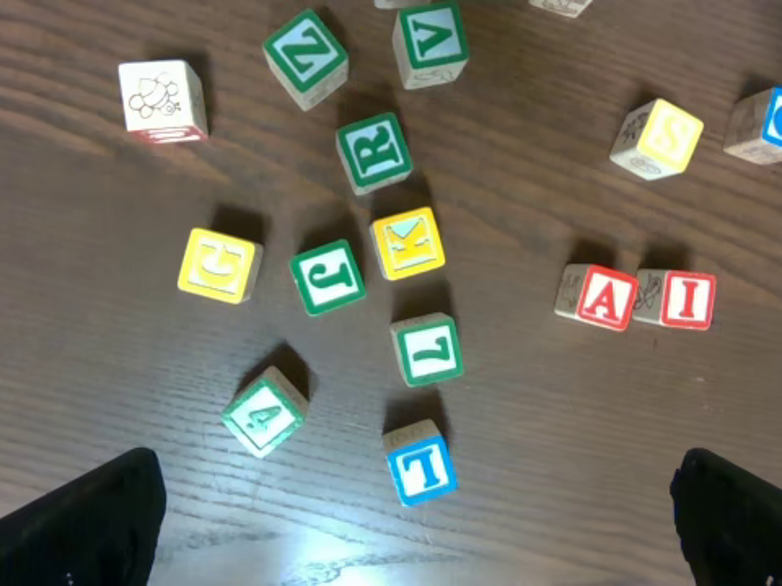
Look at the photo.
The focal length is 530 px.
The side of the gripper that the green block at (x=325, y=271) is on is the left.
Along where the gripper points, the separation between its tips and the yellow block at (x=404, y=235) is seventeen centimetres.
